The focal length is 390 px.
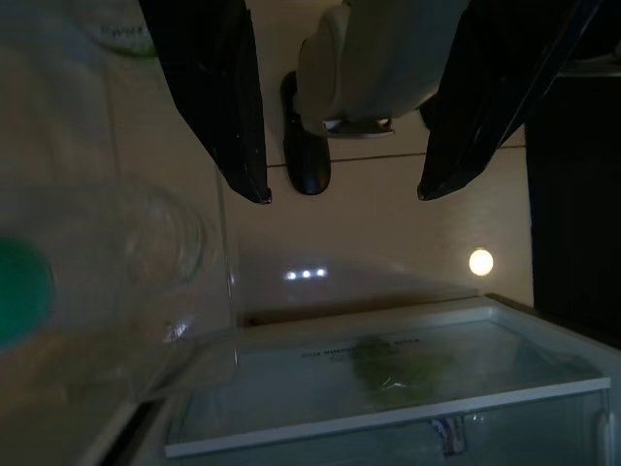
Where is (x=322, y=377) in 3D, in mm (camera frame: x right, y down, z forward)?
(14, 165, 457)

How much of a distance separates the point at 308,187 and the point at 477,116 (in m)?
0.562

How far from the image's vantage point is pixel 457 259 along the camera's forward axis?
26.95 inches

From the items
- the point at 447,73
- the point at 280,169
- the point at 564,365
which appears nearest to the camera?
the point at 447,73

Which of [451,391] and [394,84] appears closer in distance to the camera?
[394,84]

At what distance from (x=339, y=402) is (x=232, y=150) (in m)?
0.360

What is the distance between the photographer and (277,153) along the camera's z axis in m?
0.634

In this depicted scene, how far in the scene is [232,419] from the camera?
368 mm

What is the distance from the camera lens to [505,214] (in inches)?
27.00

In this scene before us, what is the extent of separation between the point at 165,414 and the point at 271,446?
10.7 cm

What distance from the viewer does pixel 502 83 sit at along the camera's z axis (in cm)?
6.9

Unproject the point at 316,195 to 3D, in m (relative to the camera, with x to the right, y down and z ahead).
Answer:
(0.010, -0.074, 0.649)

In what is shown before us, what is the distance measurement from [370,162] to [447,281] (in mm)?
254

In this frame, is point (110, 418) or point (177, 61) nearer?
point (177, 61)

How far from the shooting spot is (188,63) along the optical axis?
6.6cm

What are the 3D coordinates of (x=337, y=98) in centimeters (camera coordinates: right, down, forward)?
(2.0, -10.6, 28.6)

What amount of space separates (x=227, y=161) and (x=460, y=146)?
5.2 centimetres

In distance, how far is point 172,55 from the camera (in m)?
0.066

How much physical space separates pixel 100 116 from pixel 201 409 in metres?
0.295

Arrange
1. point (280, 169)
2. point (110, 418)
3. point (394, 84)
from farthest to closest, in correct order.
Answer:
point (280, 169) > point (394, 84) > point (110, 418)

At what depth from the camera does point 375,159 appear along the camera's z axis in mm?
651

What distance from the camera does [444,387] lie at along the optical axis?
15.72 inches

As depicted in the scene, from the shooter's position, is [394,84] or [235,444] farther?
[235,444]
